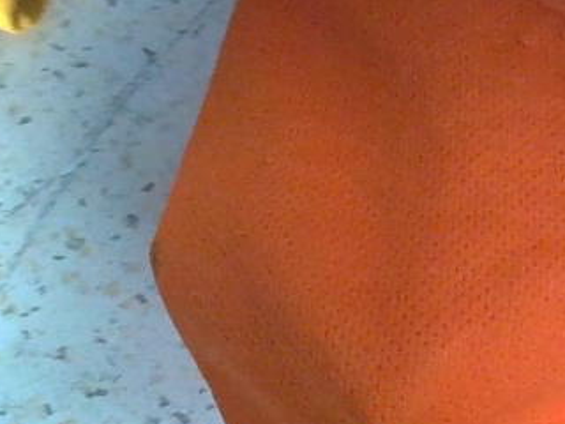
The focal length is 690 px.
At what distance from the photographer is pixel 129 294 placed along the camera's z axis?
177mm

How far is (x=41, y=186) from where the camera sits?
17.3 cm

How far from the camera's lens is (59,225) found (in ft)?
0.570

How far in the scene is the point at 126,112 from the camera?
0.574 feet

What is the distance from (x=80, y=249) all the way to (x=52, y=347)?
0.081 feet

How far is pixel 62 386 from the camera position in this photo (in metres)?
0.175

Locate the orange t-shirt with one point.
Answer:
[544, 168]

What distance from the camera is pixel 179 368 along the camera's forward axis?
17.9cm

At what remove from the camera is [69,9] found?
17.2cm

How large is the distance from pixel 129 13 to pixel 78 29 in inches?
0.50

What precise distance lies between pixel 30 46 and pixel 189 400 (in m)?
0.094

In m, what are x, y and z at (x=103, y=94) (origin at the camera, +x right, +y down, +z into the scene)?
(-0.043, -0.028, 0.174)

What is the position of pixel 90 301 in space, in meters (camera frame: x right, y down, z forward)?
(-0.047, 0.022, 0.175)

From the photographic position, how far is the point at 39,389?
0.572 ft
